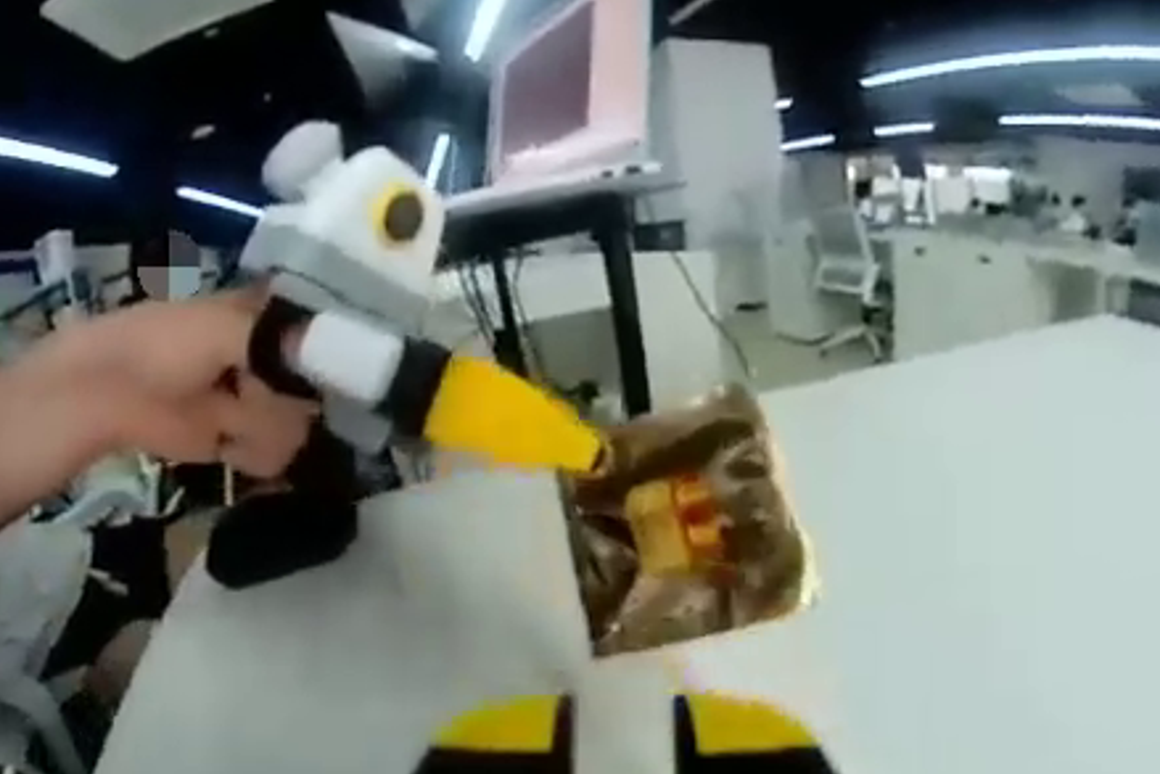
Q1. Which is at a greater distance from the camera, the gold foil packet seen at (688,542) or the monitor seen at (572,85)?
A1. The monitor.

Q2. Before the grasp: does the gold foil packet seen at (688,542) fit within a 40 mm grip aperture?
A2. Nope.

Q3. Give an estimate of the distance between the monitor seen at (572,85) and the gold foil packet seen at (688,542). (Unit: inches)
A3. About 21.2 in.

